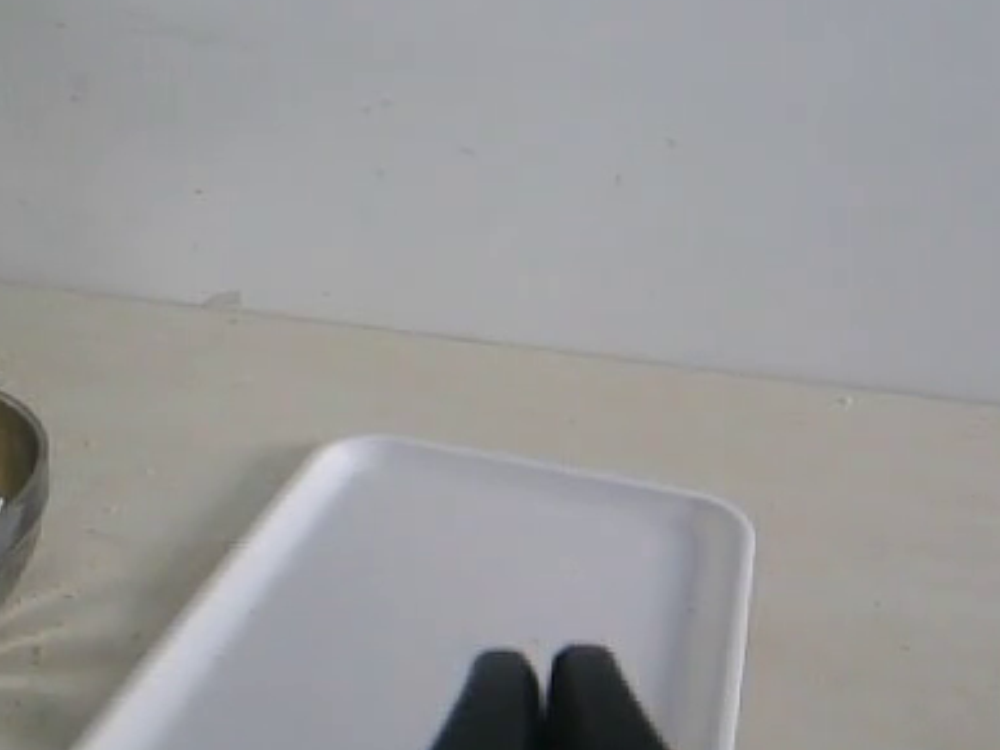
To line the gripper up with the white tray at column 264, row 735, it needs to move 9.1 centimetres to the left.
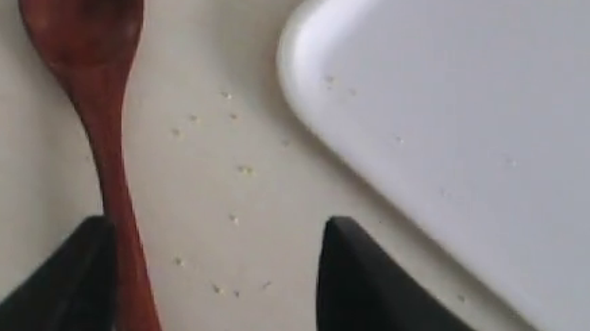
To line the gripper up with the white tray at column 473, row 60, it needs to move 9.5 centimetres to the right.
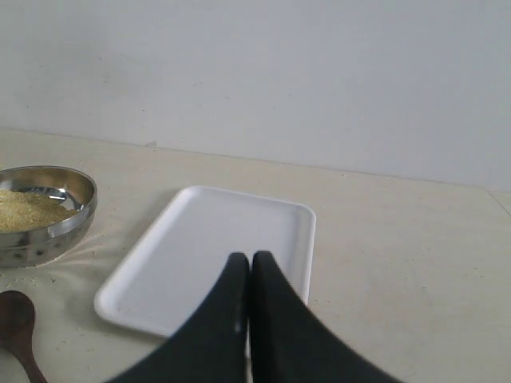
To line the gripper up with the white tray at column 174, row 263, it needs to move 8.4 centimetres to the left.
